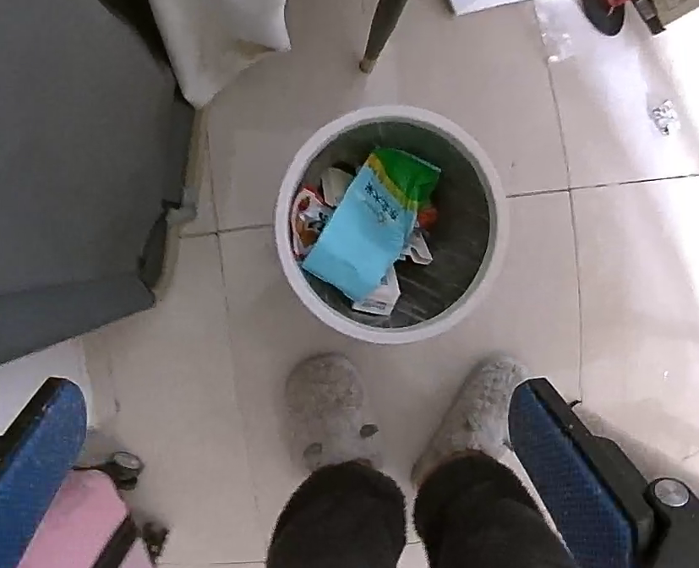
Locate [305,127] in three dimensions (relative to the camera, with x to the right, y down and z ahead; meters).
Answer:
(-0.058, -0.213, 0.684)

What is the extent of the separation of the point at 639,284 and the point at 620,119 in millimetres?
259

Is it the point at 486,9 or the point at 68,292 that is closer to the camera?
the point at 68,292

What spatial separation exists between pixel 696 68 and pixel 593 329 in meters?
0.501

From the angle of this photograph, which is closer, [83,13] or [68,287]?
[83,13]

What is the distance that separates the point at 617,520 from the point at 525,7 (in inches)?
30.98

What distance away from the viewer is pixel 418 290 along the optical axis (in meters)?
0.597

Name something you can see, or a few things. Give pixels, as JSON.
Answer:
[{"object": "white round trash bin", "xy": [489, 267]}]

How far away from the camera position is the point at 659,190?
72.8 cm

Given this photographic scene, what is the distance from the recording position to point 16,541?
0.069m

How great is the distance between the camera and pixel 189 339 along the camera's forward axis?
2.324 feet

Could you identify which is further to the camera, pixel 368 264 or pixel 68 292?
pixel 368 264

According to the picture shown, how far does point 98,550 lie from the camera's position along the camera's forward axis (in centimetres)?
57.7

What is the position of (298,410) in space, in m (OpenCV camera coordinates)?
(-0.068, 0.178, 0.714)

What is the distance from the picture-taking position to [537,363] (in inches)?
29.06

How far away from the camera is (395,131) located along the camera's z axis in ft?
1.739

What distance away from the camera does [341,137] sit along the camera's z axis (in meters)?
0.521

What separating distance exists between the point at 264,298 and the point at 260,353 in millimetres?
79
